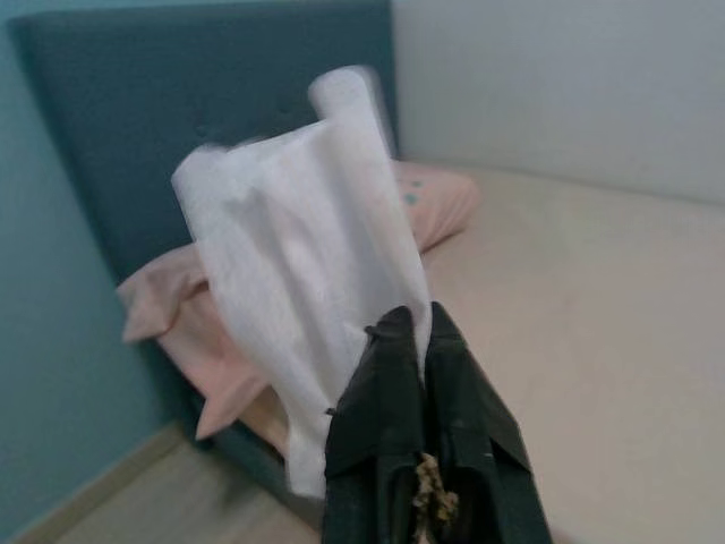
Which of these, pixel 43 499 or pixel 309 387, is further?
pixel 43 499

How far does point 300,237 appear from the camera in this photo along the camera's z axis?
11.6 cm

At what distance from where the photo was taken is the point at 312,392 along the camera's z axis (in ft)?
0.369

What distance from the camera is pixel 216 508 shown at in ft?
3.038

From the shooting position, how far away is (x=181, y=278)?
708 millimetres

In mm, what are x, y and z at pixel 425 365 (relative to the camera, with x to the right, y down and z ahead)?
(11, 17, 79)

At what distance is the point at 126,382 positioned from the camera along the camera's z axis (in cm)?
92.5

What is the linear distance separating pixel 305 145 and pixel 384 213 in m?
0.034

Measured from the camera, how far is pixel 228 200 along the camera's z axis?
4.76 inches

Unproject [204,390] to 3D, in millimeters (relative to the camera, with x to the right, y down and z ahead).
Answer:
(-240, 188, 696)

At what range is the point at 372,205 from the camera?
0.333ft

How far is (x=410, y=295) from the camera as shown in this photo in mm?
94

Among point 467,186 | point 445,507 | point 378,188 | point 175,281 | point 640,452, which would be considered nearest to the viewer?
point 445,507

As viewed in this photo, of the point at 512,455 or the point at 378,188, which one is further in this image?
the point at 378,188

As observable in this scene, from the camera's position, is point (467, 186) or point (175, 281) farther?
point (467, 186)

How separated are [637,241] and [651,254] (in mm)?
43

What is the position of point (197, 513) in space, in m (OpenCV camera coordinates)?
(-0.332, 0.496, 0.918)

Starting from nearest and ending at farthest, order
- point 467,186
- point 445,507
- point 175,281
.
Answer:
point 445,507 < point 175,281 < point 467,186

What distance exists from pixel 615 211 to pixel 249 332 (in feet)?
3.294

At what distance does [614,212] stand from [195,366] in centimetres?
85.0

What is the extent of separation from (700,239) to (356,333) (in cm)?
94.9

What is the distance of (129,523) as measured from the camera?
0.921 m

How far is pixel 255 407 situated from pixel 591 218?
73.8 cm
